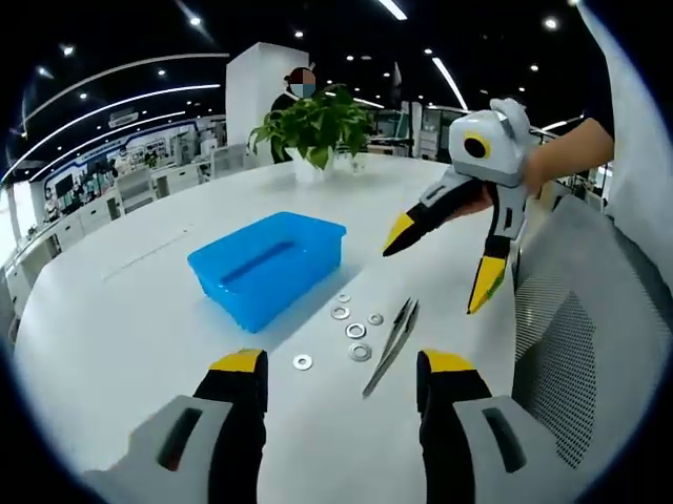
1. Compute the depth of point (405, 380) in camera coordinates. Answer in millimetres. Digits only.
152
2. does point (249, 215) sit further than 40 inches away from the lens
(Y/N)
N
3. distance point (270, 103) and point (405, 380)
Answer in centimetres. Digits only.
361.3
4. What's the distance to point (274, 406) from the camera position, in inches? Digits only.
5.1
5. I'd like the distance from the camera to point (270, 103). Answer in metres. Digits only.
2.668
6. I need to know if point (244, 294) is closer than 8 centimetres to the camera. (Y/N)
N
